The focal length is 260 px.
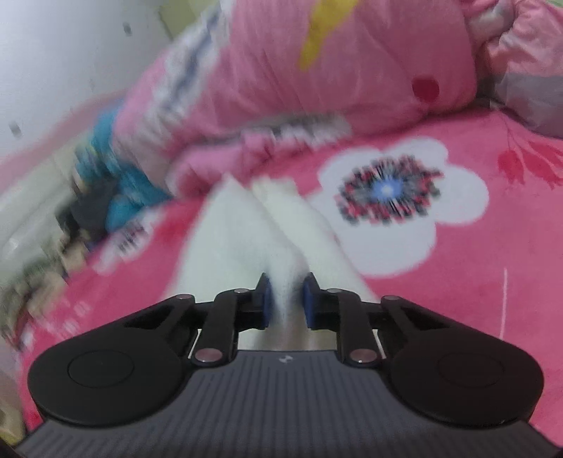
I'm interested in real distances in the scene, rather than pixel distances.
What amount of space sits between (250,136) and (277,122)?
0.060m

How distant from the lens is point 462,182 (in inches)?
10.34

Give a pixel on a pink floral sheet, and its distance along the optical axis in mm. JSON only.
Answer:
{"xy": [475, 254], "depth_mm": 189}

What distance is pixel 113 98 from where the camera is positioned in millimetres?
1268

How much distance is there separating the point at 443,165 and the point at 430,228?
0.120 metres

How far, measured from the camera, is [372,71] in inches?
14.28

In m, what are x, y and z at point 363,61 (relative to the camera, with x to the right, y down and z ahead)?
(0.124, -0.254, 0.356)

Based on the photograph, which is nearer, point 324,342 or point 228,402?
point 228,402

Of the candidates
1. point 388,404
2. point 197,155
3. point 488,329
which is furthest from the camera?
point 197,155

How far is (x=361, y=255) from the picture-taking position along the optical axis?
0.816 ft

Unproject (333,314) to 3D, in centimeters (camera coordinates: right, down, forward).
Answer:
(1.7, 3.4, 9.0)

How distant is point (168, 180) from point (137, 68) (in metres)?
1.529

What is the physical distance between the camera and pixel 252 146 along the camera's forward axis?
481mm

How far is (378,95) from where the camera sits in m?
0.391

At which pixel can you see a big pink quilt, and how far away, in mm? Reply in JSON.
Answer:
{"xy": [334, 63], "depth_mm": 376}

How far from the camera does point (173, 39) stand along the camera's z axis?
5.421ft

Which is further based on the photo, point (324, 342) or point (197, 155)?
point (197, 155)

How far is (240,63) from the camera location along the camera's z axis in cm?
43.0

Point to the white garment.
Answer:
(246, 240)

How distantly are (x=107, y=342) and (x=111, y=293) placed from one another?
1.589 ft
